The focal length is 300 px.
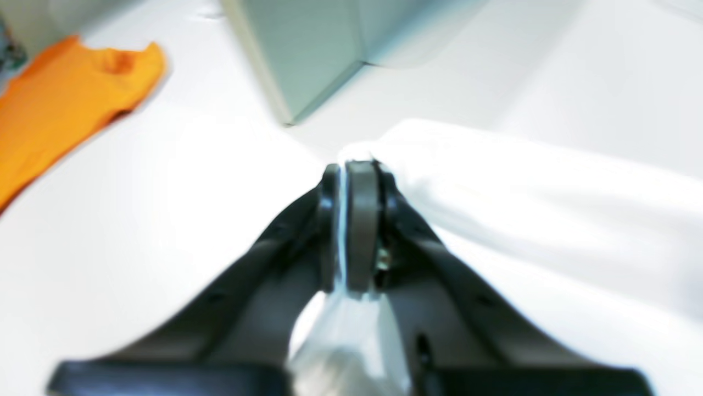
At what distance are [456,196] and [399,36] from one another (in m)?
0.206

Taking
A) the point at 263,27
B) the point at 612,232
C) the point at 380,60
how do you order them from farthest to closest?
1. the point at 380,60
2. the point at 263,27
3. the point at 612,232

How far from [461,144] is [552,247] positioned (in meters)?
0.088

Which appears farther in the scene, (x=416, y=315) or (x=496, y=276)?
(x=496, y=276)

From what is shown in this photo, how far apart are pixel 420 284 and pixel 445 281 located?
0.037 feet

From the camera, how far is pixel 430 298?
0.240ft

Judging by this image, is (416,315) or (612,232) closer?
(416,315)

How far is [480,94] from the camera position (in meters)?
0.244

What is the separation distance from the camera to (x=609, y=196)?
16.0 centimetres

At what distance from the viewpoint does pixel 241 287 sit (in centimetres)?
6.4

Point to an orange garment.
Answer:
(66, 104)

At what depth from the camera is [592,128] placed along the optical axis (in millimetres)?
191

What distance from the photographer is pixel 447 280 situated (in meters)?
0.068

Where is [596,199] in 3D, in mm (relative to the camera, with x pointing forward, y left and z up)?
(161, -130, 1)

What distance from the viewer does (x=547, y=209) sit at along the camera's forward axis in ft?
0.552

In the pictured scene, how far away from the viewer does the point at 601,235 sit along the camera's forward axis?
15.0cm

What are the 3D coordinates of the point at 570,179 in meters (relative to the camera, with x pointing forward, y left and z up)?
(0.173, -0.124, 0.013)

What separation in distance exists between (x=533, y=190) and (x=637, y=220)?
0.162 feet
